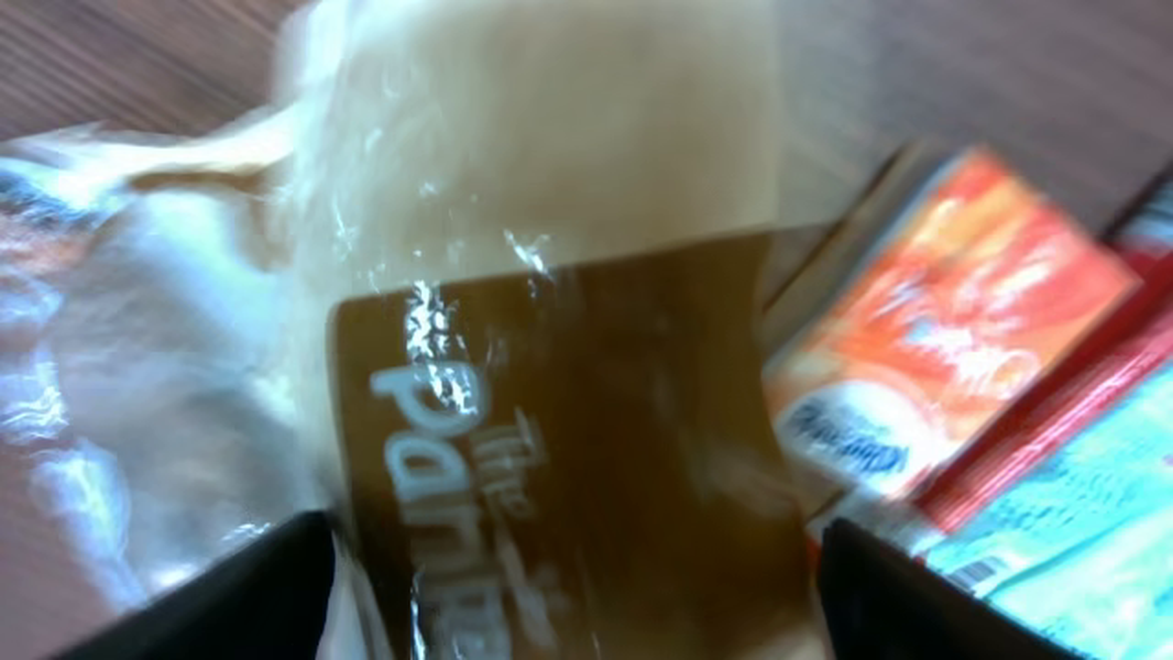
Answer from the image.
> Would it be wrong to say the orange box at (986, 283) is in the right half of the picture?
no
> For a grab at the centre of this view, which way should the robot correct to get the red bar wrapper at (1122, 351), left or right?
right
